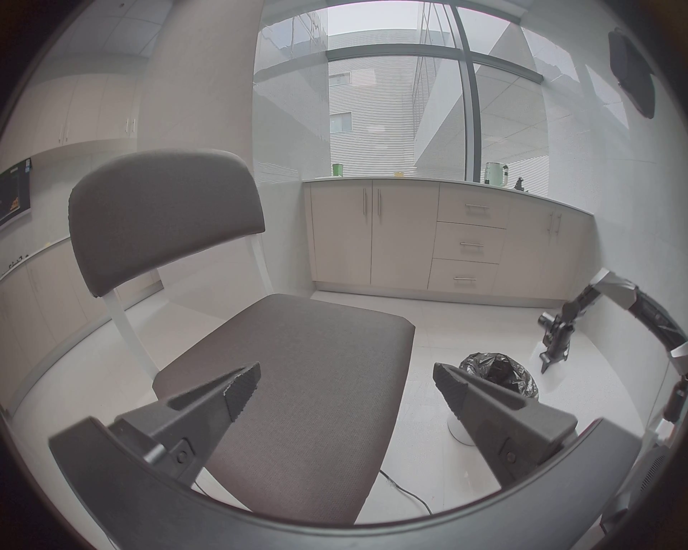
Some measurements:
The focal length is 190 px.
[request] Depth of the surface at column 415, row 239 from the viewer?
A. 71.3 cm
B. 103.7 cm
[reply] B
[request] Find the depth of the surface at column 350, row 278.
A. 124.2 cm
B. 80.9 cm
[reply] A
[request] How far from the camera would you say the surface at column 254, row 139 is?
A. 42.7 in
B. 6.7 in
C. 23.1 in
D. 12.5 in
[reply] C
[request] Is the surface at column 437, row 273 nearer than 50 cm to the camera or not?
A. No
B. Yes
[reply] A
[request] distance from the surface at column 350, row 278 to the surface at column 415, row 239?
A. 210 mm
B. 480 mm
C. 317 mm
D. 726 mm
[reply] B
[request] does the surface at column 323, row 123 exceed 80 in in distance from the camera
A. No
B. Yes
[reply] A
